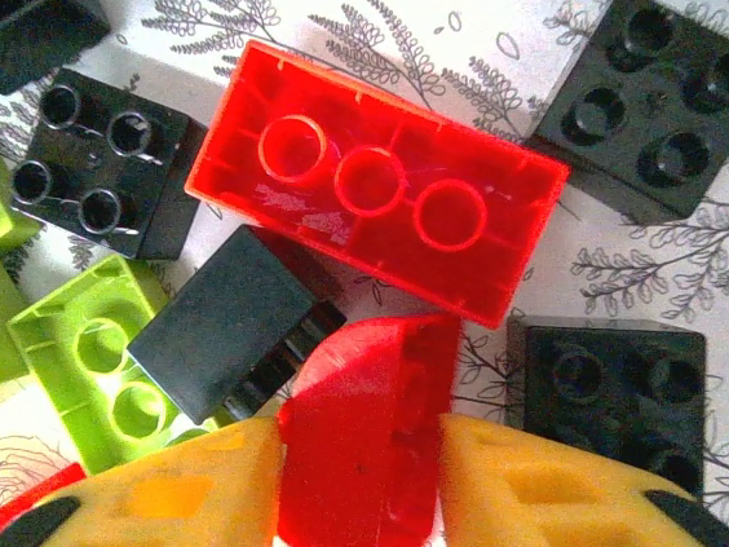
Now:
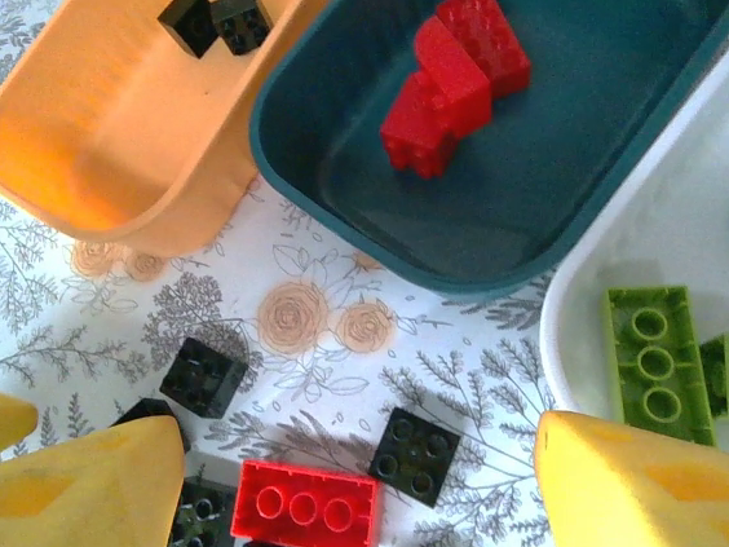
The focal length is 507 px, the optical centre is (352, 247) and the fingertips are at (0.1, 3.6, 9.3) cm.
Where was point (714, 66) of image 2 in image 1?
out of view
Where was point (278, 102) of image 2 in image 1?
out of view
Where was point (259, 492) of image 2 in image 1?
[270, 120]
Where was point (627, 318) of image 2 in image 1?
out of view
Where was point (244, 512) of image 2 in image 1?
[227, 156]
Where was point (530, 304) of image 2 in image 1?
out of view
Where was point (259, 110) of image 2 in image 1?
out of view
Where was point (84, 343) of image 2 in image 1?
out of view
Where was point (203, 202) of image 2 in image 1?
out of view
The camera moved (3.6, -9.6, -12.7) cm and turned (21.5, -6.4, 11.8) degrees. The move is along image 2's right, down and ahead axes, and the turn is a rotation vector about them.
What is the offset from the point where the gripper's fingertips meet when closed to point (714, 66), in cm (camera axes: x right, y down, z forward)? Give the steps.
Match in image 1: out of view, so can't triangulate
Depth by eye ≈ 20.5 cm
Right of the camera ≈ 14.9 cm
Down from the camera ≈ -7.4 cm
From the fingertips = (right, down, depth) - fingertips = (14.9, -7.4, 20.5) - (0.1, 3.6, 9.3) = (14.8, -11.0, 11.2) cm
Would closing now pinch that exact spot? no
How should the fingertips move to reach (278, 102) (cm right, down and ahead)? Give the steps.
Match in image 1: out of view, so can't triangulate
Depth by eye ≈ 25.3 cm
Right of the camera = (x - centre x) * depth / focal length = (278 - 352) * 25.3 / 507 = -3.7 cm
Down from the camera = (y - centre y) * depth / focal length = (102 - 247) * 25.3 / 507 = -7.2 cm
From the fingertips = (right, down, depth) - fingertips = (-3.7, -7.2, 25.3) - (0.1, 3.6, 9.3) = (-3.8, -10.8, 16.0) cm
Would closing now pinch that exact spot? no
